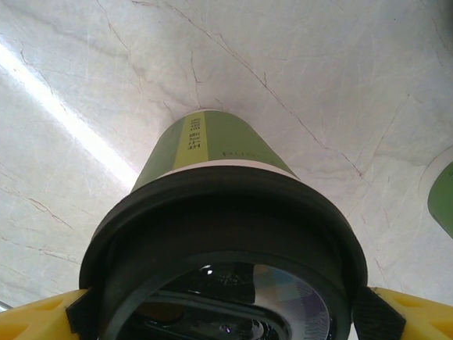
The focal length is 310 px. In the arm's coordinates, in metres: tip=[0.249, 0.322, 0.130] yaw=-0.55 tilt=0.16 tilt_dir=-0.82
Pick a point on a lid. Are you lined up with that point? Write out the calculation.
Lid: at (226, 265)
Going straight down, the gripper lands at: (226, 304)
Offset right in the picture ≈ -0.001 m
Offset up in the picture ≈ 0.021 m
Picture right, in the arm's axes = (cos(yaw), sin(yaw)) = (cos(-0.55), sin(-0.55)) = (0.853, -0.523)
Picture up, in the arm's axes = (-sin(yaw), cos(yaw)) = (0.523, 0.853)
Move = offset right · picture right + offset up · picture up = -0.001 · (0.853, -0.523) + 0.021 · (0.523, 0.853) = (0.010, 0.018) m
Target = tip + move = (0.249, 0.322) + (0.010, 0.018) = (0.259, 0.340) m
Distance to move = √(0.010² + 0.018²) = 0.021 m
Lined up (within 0.02 m)? 0.021 ≥ 0.02, so no
